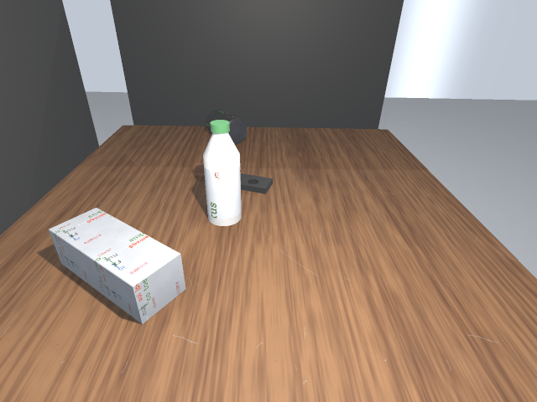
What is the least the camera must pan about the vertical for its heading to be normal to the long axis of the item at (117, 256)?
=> 34 degrees
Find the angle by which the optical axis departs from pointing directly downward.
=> 59 degrees
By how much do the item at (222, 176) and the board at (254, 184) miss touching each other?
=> 7.5 centimetres
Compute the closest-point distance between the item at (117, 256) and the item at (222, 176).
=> 13.8 centimetres
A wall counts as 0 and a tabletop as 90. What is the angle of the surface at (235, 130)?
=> 0 degrees
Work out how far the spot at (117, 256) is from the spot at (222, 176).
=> 20.0 centimetres
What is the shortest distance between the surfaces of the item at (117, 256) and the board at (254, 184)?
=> 26.1 centimetres
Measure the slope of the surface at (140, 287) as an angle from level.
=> 89 degrees
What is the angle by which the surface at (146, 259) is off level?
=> 0 degrees
